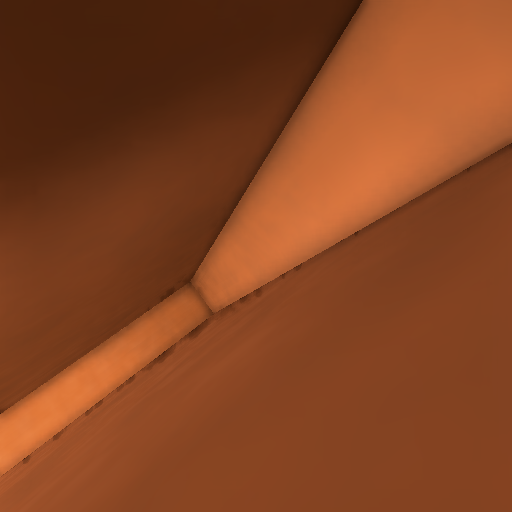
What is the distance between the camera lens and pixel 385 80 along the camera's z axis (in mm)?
289

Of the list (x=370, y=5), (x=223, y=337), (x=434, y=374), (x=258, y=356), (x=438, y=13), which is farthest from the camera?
(x=223, y=337)

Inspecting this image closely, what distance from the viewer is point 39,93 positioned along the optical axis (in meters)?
0.150

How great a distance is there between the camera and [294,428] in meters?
0.083

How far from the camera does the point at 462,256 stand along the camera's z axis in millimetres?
111

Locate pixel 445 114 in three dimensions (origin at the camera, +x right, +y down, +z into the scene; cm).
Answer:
(14.3, -10.7, 26.8)

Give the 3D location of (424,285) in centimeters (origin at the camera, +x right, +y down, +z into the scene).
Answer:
(5.2, 0.9, 11.0)

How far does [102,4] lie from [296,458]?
16.3 centimetres

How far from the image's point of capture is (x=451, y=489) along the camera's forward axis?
0.043 m

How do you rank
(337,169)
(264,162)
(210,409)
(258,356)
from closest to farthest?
1. (210,409)
2. (258,356)
3. (337,169)
4. (264,162)

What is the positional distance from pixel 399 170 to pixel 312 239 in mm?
197

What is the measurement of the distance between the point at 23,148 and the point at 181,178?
179mm

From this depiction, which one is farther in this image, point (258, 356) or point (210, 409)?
point (258, 356)

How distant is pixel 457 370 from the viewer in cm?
6.2

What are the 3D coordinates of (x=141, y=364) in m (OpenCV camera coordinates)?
(-0.391, 0.371, 1.211)

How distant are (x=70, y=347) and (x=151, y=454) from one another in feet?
2.592

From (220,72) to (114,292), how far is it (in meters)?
0.474

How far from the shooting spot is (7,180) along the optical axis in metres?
0.184

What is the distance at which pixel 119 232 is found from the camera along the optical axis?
36.3cm

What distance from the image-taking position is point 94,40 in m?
0.145

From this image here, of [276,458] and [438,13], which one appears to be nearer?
[276,458]

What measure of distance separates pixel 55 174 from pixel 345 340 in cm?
18.8

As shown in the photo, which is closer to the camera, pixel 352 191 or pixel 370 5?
pixel 370 5
